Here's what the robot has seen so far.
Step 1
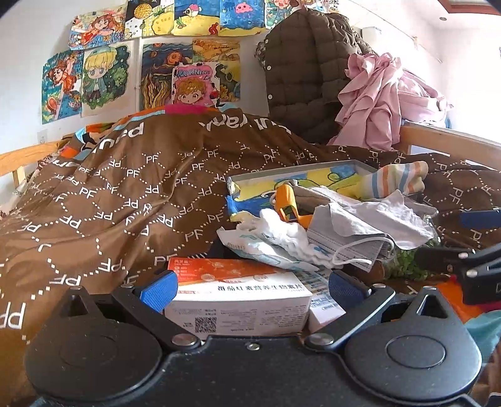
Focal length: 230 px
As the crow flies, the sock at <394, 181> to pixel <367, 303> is 0.416 m.
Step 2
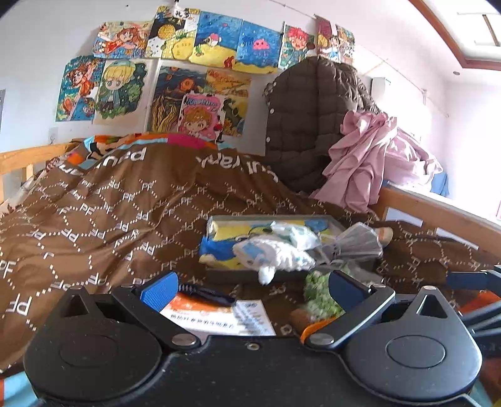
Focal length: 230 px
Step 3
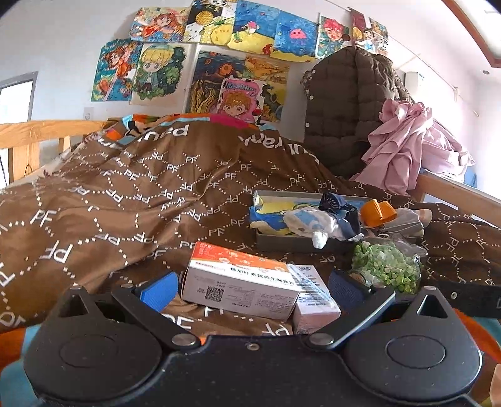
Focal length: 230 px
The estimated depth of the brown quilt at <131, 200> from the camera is 0.414 m.
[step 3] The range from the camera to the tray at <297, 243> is 0.415 m.
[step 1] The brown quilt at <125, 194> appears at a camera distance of 0.446 m.
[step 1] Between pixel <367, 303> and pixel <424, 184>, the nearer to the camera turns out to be pixel <367, 303>.
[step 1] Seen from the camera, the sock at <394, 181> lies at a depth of 0.404 m.
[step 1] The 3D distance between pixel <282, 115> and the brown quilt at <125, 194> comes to 0.720 m.
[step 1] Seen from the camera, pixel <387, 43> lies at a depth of 1.215 m.
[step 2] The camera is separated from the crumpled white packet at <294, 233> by 0.458 m.
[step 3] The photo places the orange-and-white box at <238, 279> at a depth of 0.245 m.
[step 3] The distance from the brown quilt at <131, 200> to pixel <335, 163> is 0.814 m.
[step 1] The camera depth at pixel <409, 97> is 0.548 m.
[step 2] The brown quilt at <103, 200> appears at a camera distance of 0.506 m.
